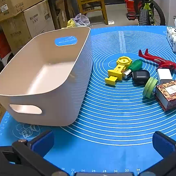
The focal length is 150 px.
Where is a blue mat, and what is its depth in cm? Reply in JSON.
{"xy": [124, 121], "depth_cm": 31.7}
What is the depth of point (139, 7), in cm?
159.7
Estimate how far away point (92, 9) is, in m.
1.881
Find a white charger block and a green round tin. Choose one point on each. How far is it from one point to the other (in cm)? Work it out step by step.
White charger block: pixel (164, 75), depth ~ 37.0 cm
Green round tin: pixel (149, 86), depth ~ 32.2 cm
Offset in the image plane ~ 6.4 cm
Depth offset = 37.0 - 32.2 = 4.8 cm
Distance = sqrt(offset in the image plane**2 + depth offset**2) = sqrt(6.4**2 + 4.8**2) = 8.0 cm
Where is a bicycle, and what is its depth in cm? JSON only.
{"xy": [144, 5], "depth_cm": 100.3}
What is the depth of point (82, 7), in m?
1.819
